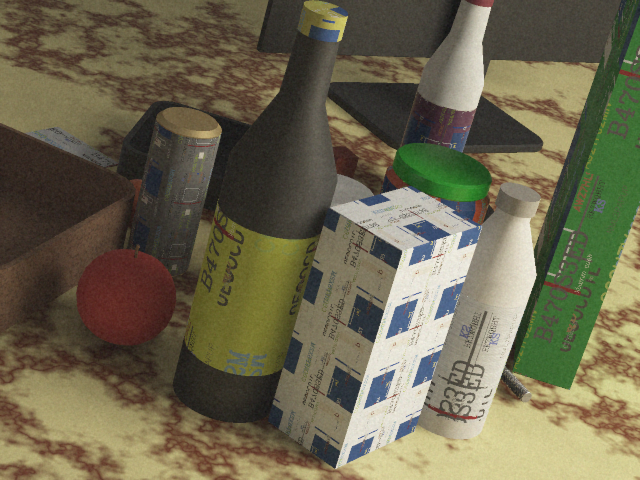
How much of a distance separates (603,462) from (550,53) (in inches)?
29.14

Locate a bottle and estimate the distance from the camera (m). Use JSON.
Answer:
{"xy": [484, 319], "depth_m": 1.120}

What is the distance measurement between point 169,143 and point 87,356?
0.188m

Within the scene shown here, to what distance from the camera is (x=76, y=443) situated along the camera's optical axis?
1037 millimetres

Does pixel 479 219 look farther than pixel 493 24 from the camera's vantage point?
No

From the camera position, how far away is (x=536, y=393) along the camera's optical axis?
4.135 ft

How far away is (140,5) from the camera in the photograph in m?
1.879

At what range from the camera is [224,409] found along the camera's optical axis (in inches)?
43.37

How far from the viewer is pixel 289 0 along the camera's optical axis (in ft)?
5.179

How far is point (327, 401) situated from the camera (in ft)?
3.541

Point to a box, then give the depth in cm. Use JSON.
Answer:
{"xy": [372, 323], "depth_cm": 104.1}

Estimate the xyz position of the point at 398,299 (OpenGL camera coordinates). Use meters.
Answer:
(0.053, -0.040, -1.040)

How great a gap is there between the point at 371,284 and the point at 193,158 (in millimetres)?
249

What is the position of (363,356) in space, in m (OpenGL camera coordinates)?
(0.029, -0.079, -1.051)

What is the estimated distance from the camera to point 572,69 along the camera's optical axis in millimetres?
2097

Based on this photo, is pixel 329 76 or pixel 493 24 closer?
pixel 329 76

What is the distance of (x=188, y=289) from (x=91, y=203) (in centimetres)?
11.9

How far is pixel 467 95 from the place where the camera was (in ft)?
4.829

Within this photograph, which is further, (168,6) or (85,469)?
(168,6)
